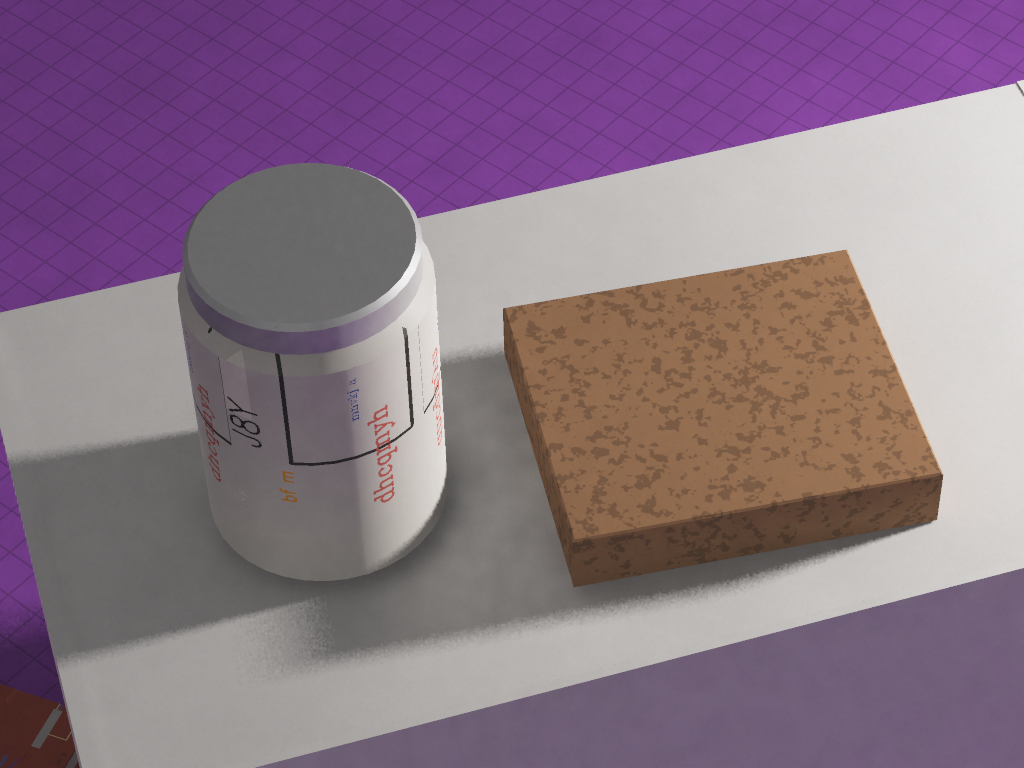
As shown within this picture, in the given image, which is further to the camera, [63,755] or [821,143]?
[63,755]

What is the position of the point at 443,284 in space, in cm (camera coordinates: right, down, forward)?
(-2.8, -4.0, 113.2)

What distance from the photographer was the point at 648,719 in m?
1.025

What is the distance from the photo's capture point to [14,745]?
1.552 meters

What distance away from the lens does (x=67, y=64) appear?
6.451 ft

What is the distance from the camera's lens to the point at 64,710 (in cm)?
156.7

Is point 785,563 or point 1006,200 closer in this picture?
point 785,563

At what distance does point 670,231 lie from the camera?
115.0 centimetres

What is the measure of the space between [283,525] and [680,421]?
15.5 centimetres

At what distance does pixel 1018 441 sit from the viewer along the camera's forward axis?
3.504 feet

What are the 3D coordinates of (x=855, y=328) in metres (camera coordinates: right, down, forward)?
(0.132, -0.021, 1.073)

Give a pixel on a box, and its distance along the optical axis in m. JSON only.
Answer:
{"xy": [717, 417], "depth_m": 1.043}

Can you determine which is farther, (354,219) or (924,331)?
(924,331)

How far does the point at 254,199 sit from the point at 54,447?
0.535 ft

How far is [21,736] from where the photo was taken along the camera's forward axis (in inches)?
61.26

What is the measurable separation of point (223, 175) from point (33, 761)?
19.40 inches

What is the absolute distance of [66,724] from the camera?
5.121ft

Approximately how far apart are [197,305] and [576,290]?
8.79 inches
